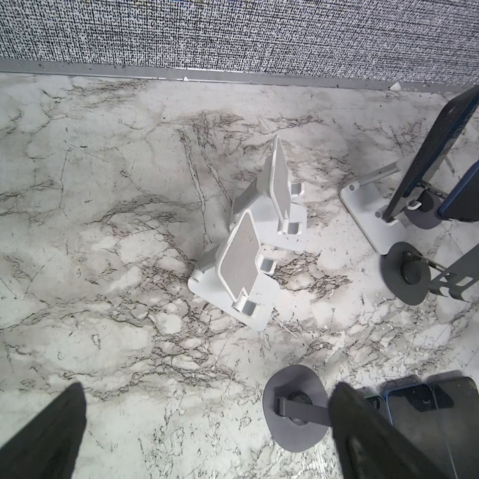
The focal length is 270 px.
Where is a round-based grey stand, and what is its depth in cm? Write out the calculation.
Pixel: (406, 276)
Edge pixels: (387, 253), (427, 293)
Size in pixels = sqrt((427 - 387)**2 + (293 - 253)**2) = 57 px
Real size ~ 8.0 cm
Depth = focal length * real size / size in pixels = 270 * 8.0 / 57 = 37.9 cm
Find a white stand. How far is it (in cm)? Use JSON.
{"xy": [276, 195], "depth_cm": 26.2}
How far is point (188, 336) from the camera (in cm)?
31.6
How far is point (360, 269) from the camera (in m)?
0.386
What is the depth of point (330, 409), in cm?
7.6
